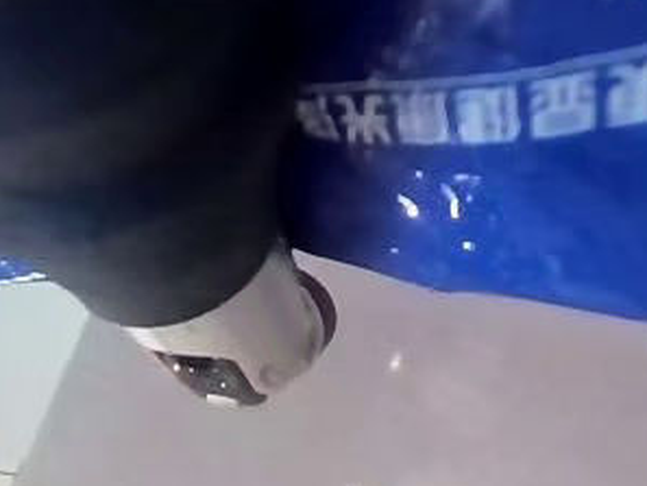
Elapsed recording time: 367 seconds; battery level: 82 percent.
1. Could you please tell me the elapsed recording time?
The elapsed recording time is 367 seconds.
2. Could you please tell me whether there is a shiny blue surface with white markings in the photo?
Yes, there is a shiny blue surface with white markings.
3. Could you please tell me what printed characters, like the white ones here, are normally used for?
They are normally used to convey written information, such as a name or a label.
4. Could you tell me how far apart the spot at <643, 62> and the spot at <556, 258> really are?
roughly 1 inch
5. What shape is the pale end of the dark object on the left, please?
Roughly cylindrical.
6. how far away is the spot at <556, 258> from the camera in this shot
roughly 3 inches
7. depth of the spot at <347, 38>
roughly 3 inches
